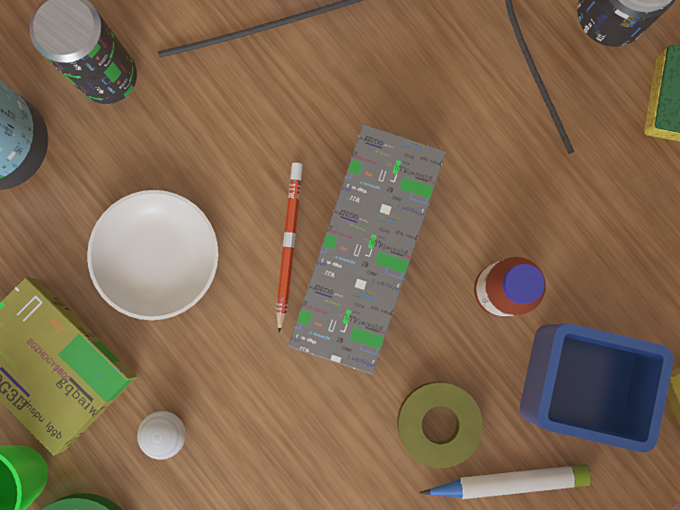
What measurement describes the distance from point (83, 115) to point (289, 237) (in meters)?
0.213

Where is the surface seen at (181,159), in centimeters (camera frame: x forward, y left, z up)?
(79.9, 14.0, 8.4)

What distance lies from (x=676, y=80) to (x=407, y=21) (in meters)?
0.239

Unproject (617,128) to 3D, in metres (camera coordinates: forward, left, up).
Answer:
(0.805, -0.247, 0.112)

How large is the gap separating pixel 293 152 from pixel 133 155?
141 millimetres

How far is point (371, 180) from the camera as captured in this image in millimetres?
723

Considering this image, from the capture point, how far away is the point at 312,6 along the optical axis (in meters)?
0.812

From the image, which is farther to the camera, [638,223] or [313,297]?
[638,223]

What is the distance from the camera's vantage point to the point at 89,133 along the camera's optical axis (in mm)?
801

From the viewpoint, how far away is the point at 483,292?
0.742 meters

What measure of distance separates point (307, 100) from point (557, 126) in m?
0.223

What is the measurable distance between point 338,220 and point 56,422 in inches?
11.26

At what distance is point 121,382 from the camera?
748 millimetres

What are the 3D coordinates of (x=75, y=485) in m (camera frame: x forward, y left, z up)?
(0.775, 0.227, -0.197)

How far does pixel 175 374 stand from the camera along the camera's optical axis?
0.784 metres

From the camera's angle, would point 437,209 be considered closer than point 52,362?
No

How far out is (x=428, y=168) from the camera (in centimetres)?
72.4

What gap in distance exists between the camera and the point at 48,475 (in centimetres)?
77.6

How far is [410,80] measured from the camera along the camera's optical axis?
0.807m

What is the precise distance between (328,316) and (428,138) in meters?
0.197
